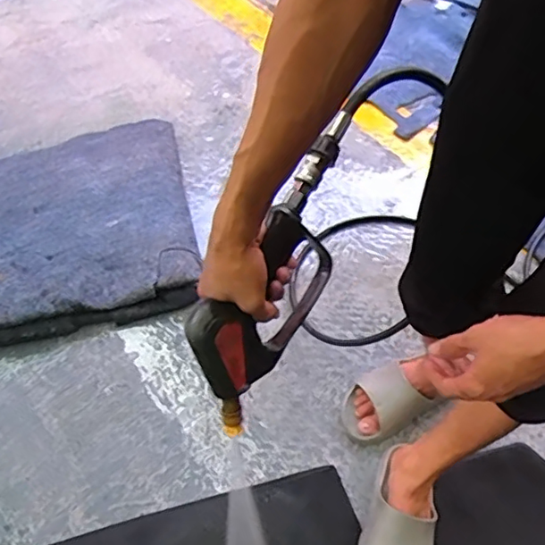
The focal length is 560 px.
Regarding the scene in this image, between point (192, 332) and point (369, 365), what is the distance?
0.70m

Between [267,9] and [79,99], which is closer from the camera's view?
[79,99]

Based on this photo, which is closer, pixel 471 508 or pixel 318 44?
pixel 318 44

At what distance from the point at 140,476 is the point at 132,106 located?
1059 mm

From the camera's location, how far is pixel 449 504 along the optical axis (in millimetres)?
980

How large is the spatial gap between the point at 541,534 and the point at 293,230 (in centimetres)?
75.9

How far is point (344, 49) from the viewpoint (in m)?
0.43

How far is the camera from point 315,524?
1003 mm

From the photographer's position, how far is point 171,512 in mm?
1007

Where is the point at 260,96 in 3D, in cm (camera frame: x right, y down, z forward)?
(-1.0, -14.6, 46.5)

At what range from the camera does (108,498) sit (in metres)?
1.02

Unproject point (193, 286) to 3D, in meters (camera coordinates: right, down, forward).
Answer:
(-0.174, 0.031, 1.229)

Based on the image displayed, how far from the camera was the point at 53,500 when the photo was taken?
101.7 cm

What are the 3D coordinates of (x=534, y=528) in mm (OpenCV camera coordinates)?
(454, 443, 964)

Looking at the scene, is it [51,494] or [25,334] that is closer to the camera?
[51,494]

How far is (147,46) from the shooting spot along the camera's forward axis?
182.8 centimetres

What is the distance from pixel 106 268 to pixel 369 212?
0.66 meters

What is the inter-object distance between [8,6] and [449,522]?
2.09 m

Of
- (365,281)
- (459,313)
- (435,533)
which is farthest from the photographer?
(365,281)

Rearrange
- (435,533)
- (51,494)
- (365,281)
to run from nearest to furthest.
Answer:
(435,533), (51,494), (365,281)

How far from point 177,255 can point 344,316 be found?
0.40 m

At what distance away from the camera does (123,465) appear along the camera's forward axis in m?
1.06

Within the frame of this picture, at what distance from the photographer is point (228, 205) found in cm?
49.4
